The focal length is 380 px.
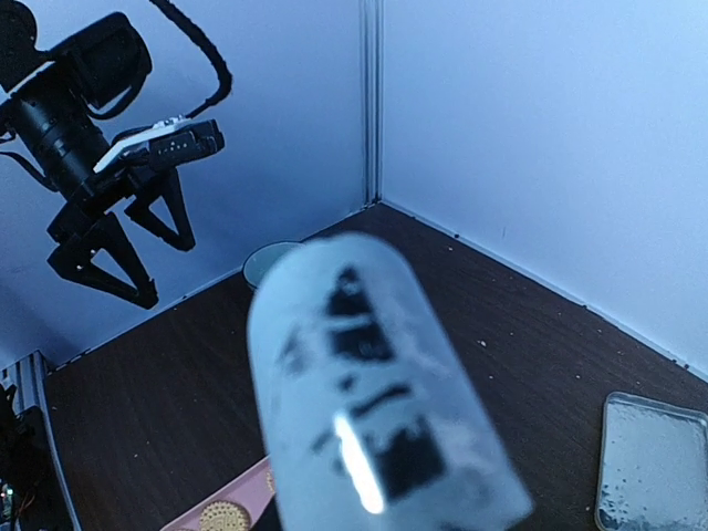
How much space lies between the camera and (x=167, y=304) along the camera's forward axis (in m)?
0.58

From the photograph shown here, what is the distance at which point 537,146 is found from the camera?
50.4 cm

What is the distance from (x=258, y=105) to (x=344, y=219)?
275 millimetres

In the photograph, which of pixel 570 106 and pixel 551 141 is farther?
pixel 551 141

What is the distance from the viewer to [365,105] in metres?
0.69

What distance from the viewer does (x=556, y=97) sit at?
0.45 meters

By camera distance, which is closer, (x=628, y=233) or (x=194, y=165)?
(x=628, y=233)

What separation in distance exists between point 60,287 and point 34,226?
0.10m

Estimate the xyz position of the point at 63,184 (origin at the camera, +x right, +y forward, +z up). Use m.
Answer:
(-0.225, 0.220, 0.060)

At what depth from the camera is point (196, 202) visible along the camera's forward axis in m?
0.55

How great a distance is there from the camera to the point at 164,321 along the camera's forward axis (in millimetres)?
503

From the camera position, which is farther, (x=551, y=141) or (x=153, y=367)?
(x=551, y=141)

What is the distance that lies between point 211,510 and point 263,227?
481mm

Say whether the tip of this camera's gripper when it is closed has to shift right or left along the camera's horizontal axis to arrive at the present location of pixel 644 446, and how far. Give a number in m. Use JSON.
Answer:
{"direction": "right", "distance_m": 0.337}

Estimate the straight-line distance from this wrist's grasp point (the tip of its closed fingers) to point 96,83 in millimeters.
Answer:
307

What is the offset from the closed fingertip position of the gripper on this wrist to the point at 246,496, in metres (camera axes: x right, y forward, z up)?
(-0.113, 0.217, -0.175)

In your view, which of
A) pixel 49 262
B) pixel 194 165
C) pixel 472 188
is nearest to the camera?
pixel 49 262

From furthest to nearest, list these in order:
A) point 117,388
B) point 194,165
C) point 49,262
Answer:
point 194,165
point 117,388
point 49,262

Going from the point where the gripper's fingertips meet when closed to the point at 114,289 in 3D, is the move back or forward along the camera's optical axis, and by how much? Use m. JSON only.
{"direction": "forward", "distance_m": 0.145}

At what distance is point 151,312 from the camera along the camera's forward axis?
53.9cm

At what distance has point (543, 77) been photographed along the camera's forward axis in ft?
1.46

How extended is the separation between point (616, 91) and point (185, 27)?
58.4 cm

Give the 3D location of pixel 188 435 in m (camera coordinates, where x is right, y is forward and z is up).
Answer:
(-0.193, 0.363, -0.194)

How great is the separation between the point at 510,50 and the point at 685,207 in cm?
33.2

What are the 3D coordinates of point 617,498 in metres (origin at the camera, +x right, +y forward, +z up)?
(0.274, 0.277, -0.250)

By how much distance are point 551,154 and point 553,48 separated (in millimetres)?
158

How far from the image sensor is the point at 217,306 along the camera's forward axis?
529mm
